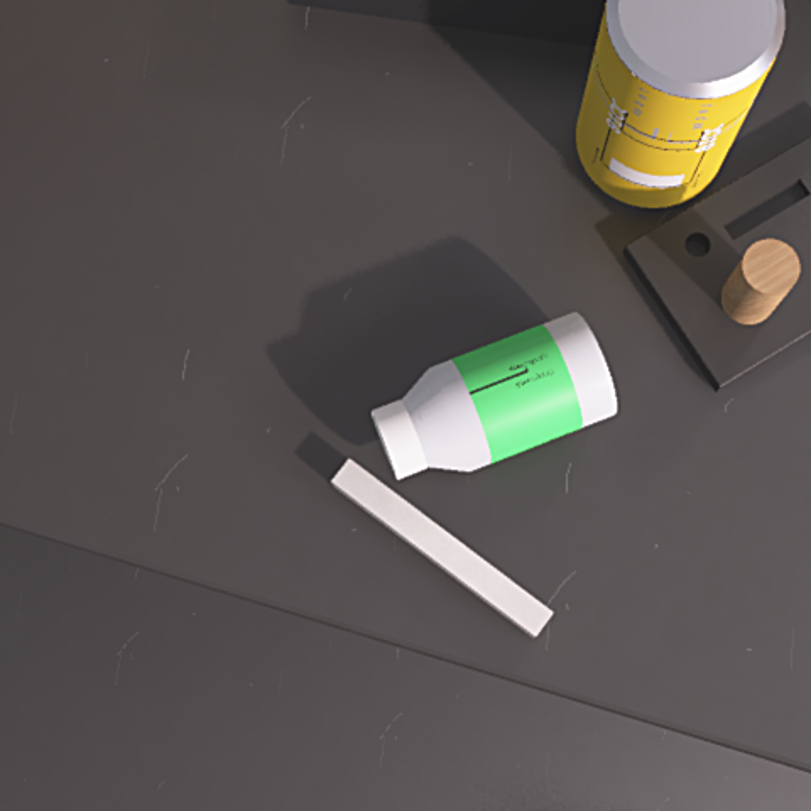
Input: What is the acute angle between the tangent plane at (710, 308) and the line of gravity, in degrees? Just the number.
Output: 90
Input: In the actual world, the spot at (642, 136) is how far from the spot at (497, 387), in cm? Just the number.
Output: 11.4
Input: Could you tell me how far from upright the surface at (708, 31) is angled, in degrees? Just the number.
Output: 90
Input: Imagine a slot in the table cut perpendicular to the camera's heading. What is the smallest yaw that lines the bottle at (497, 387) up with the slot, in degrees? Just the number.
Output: 21
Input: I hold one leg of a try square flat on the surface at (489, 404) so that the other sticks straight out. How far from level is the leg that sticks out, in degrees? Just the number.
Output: 79
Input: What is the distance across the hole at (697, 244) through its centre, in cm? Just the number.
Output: 1.1
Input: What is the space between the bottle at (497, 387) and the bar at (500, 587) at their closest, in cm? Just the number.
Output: 0.6
